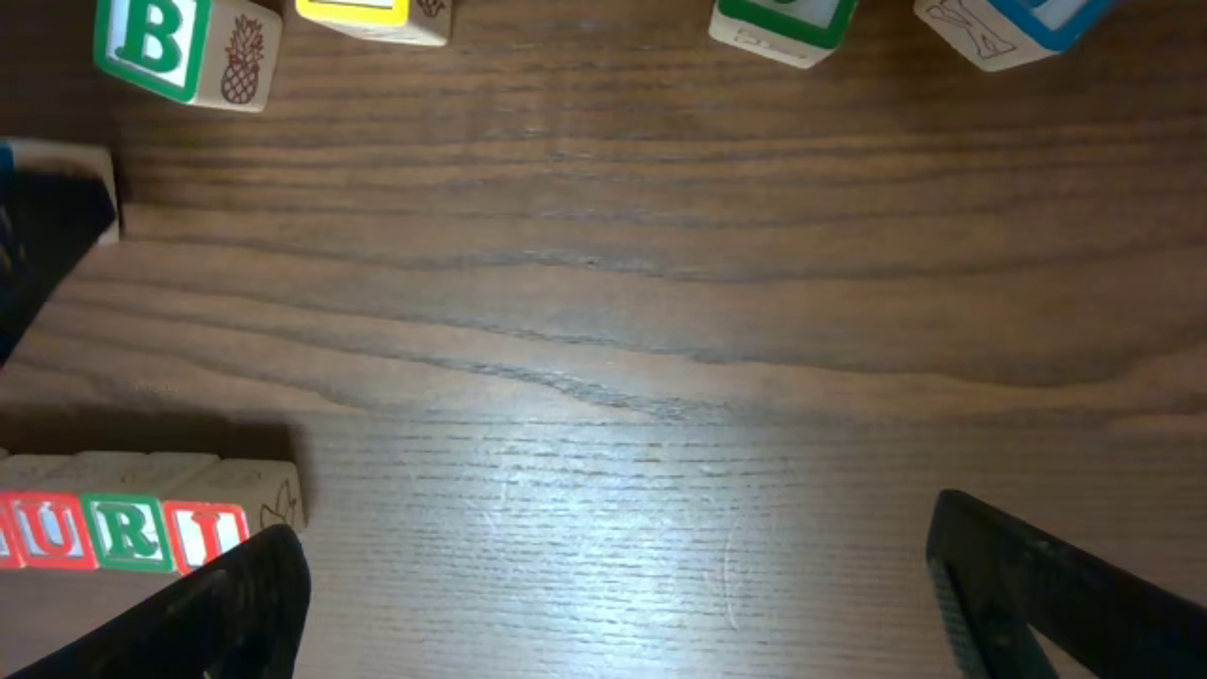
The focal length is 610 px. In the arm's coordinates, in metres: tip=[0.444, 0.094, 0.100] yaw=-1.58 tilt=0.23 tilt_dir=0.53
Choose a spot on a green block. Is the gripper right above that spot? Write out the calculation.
Green block: at (123, 517)
Going straight down, the gripper lands at: (639, 369)
Offset right in the image ≈ -0.172 m
Offset up in the image ≈ -0.052 m
Image right, in the arm's axes = (cos(yaw), sin(yaw)) = (cos(-1.58), sin(-1.58)) = (-0.009, -1.000)
Image up, in the arm's axes = (-sin(yaw), cos(yaw)) = (1.000, -0.009)
Move = offset right × image right + offset up × image up = -0.172 × (-0.009, -1.000) + (-0.052) × (1.000, -0.009) = (-0.050, 0.172) m
Goal = tip + move = (0.444, 0.094) + (-0.050, 0.172) = (0.394, 0.266) m
Length of the move = √((-0.050)² + 0.172²) = 0.179 m
Lined up (within 0.02 m)? 0.179 ≥ 0.02, so no
